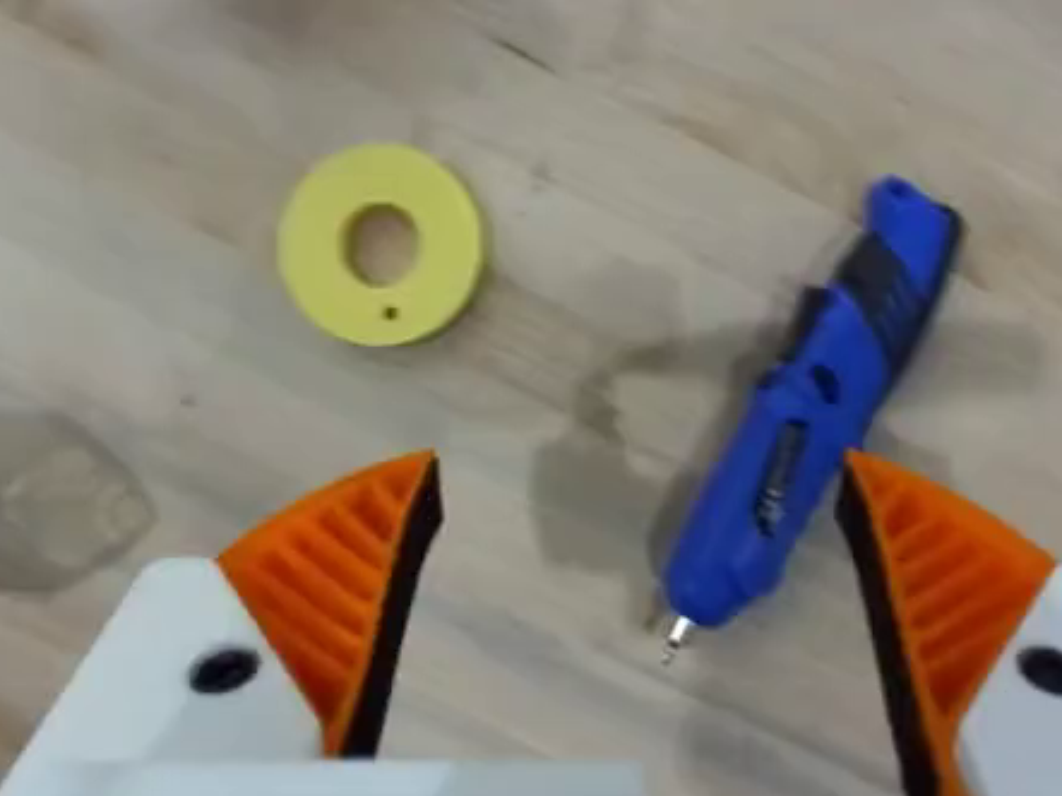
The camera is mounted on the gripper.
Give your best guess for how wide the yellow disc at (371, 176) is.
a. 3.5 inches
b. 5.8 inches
a.
